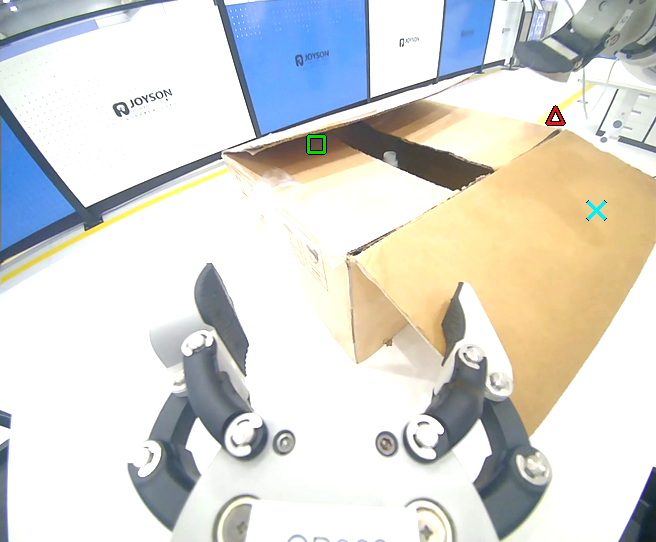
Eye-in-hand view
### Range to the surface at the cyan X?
Approx. 18.6cm.

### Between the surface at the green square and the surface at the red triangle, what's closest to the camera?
The surface at the green square.

